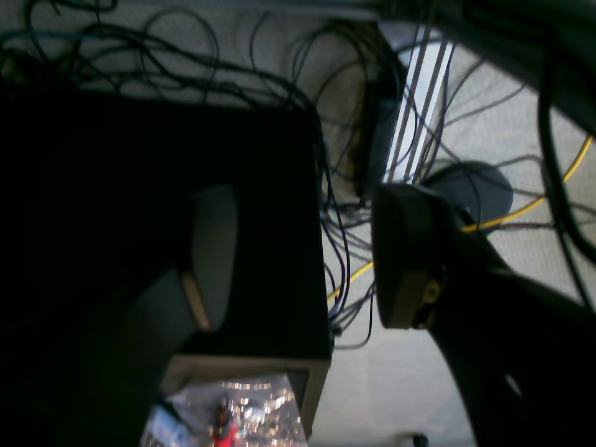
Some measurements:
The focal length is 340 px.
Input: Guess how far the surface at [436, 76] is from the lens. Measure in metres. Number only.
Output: 0.559
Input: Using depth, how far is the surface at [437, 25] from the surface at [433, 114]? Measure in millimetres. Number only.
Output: 197
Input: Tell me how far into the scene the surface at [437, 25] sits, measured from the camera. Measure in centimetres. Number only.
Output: 44.9
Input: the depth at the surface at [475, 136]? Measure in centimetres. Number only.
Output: 67.3
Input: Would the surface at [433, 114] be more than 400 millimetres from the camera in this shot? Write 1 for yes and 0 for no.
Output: 1
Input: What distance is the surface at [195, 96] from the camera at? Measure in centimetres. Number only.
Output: 63.2
